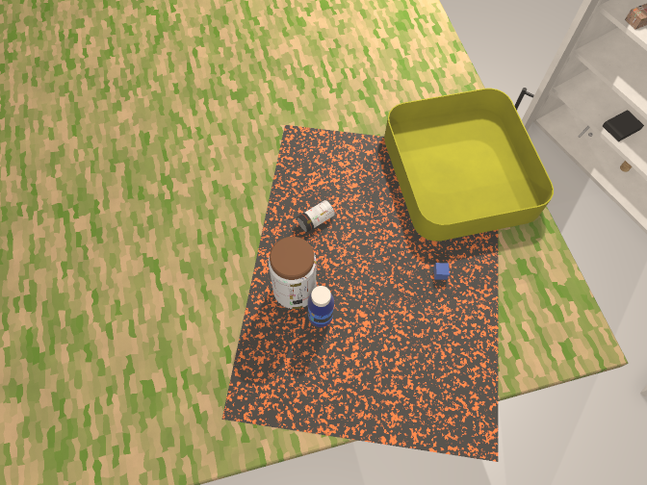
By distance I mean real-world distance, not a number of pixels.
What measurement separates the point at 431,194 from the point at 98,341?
0.644 metres

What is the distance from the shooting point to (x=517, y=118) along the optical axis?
1067 mm

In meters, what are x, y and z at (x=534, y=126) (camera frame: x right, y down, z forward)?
(0.749, -0.412, 1.985)

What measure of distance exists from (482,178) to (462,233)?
137 millimetres

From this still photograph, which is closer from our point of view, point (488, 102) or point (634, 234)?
point (488, 102)

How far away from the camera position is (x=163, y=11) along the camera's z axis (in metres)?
1.265

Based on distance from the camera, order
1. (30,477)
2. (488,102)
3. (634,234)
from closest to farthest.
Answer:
(30,477) → (488,102) → (634,234)

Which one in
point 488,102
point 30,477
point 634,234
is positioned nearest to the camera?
point 30,477

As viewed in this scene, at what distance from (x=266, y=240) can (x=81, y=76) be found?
22.26 inches

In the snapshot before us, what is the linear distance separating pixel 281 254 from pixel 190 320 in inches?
8.69

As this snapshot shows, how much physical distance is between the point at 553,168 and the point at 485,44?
0.594 meters

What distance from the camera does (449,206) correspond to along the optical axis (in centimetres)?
103.9

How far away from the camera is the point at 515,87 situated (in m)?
2.065

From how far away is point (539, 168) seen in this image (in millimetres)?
1024

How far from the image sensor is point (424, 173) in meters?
1.071

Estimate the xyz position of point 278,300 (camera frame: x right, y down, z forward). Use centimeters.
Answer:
(-7.6, 9.8, 93.6)

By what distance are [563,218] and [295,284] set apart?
1.282 meters

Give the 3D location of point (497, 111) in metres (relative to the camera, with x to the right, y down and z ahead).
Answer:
(0.351, -0.266, 1.131)

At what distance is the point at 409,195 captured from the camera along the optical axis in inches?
39.70

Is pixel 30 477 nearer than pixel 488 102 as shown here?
Yes

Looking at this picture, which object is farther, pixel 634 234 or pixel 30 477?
pixel 634 234

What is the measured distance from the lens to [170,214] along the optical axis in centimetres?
102.8

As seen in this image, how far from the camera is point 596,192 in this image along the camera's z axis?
1864 millimetres
